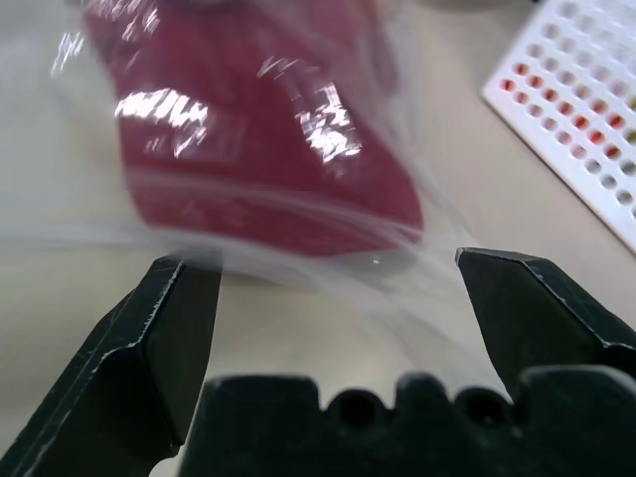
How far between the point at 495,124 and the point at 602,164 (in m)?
0.086

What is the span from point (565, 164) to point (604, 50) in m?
0.076

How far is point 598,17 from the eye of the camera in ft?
0.799

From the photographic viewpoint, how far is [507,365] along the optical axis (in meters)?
0.080

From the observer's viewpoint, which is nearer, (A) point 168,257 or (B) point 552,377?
(B) point 552,377

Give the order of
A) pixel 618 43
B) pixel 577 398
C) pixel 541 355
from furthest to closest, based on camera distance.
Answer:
1. pixel 618 43
2. pixel 541 355
3. pixel 577 398

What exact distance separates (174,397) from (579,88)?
313mm

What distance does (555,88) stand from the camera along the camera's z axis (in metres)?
0.276

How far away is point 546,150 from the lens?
29.4 centimetres

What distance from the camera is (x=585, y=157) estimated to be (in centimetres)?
27.6

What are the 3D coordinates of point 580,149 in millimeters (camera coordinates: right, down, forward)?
(190, -63, 277)

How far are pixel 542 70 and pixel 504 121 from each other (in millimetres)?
51

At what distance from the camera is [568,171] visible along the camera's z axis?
0.287m

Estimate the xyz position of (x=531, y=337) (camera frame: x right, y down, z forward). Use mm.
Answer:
(40, 18, 73)

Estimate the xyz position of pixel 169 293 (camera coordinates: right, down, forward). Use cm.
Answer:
(-2.5, 0.9, 6.7)

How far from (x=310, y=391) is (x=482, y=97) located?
0.354 m

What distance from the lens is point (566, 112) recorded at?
278 millimetres

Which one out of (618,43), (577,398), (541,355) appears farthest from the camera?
(618,43)

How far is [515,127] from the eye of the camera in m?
0.304

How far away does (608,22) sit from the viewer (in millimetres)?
241

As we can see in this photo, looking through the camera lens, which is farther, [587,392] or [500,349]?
[500,349]

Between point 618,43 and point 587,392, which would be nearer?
point 587,392
